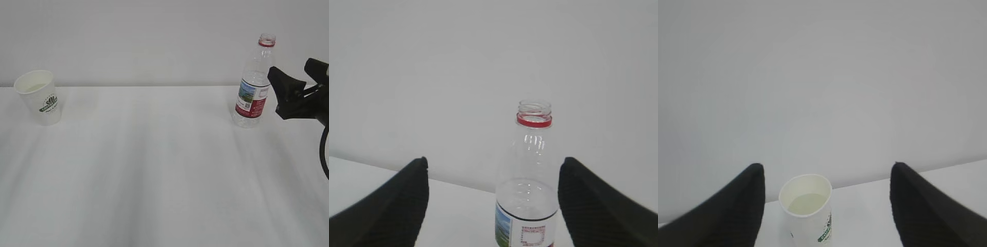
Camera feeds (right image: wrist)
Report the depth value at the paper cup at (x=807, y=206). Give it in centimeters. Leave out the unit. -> 40.3
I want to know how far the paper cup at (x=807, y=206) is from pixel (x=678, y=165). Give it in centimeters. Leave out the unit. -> 27.4
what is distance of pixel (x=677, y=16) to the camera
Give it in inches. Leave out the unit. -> 14.9
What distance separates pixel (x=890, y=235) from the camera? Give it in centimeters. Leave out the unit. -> 42.8
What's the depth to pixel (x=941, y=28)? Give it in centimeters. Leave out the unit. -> 44.7
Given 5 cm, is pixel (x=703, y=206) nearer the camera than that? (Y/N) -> N
